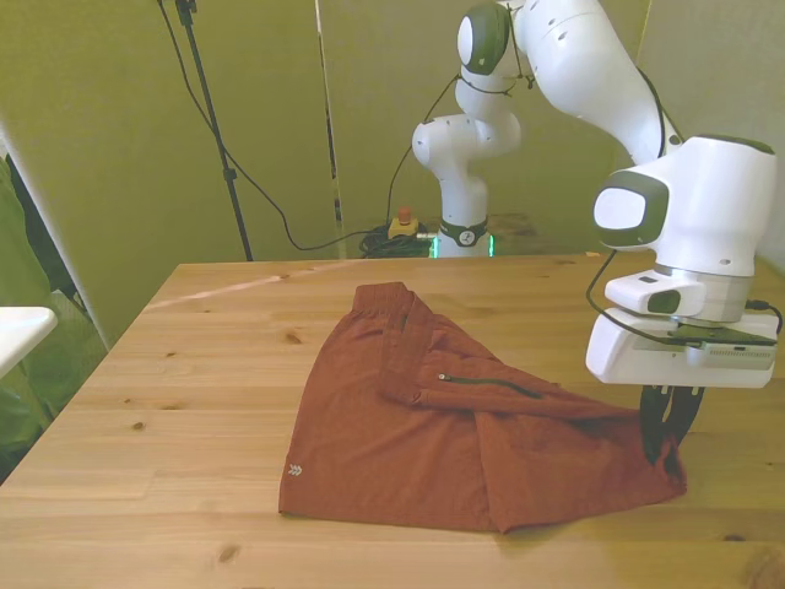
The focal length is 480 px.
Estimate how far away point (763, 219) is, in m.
0.443
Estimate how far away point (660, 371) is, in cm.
49.7
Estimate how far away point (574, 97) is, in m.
0.623
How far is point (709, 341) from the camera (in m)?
0.498
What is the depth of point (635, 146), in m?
0.638
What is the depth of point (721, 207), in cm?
44.4
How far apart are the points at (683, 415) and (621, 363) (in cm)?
10.6
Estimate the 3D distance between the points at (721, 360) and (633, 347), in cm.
10.0
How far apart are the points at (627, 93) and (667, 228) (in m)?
0.225
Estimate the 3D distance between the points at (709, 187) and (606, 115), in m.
0.233
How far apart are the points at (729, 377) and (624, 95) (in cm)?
36.1
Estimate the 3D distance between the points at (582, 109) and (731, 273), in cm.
29.9
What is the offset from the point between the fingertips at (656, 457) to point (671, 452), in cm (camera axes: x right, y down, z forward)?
0.9, -1.0, -1.3
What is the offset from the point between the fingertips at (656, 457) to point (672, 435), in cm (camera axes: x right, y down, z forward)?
0.9, -3.0, -1.6
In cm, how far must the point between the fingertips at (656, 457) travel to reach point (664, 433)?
3.7
